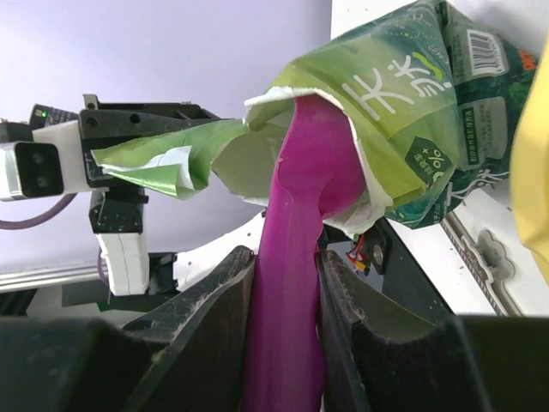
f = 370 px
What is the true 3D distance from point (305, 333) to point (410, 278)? Close to 40.0 cm.
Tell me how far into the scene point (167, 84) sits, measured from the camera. Roughly 72.3 cm from the viewpoint.
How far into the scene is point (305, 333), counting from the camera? Somewhere near 10.3 cm.
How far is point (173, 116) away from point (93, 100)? About 6.3 cm apart.
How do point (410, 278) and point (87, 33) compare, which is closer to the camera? Point (410, 278) is closer.
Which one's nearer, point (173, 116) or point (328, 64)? Point (328, 64) is in front.
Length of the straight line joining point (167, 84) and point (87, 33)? They're about 15.4 cm apart.
